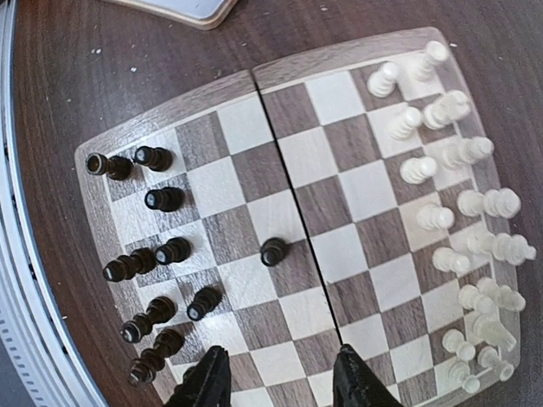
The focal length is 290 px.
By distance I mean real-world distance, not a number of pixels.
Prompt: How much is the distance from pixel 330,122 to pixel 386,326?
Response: 13.4 centimeters or so.

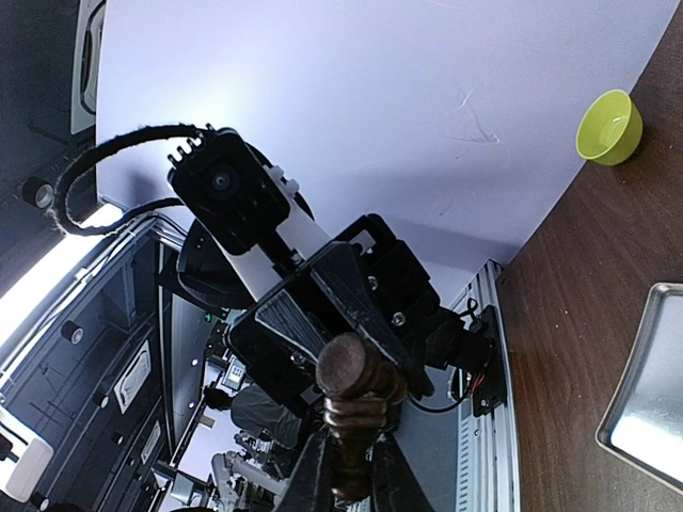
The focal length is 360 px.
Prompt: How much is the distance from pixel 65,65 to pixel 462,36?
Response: 217.4 centimeters or so.

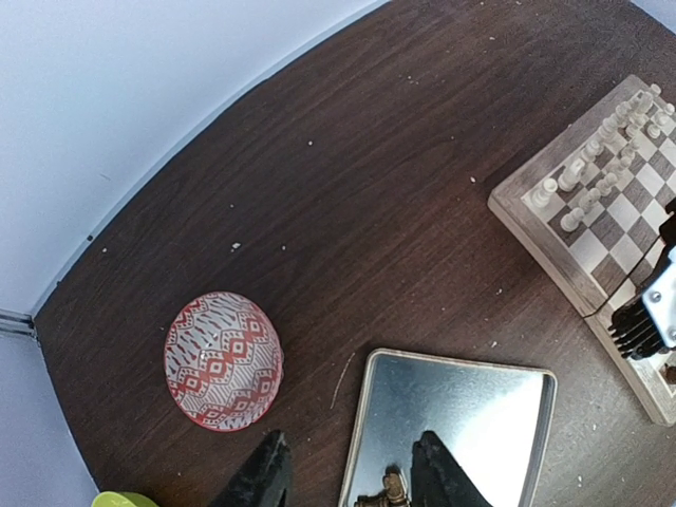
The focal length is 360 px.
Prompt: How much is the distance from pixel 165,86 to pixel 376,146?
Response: 27.4 centimeters or so.

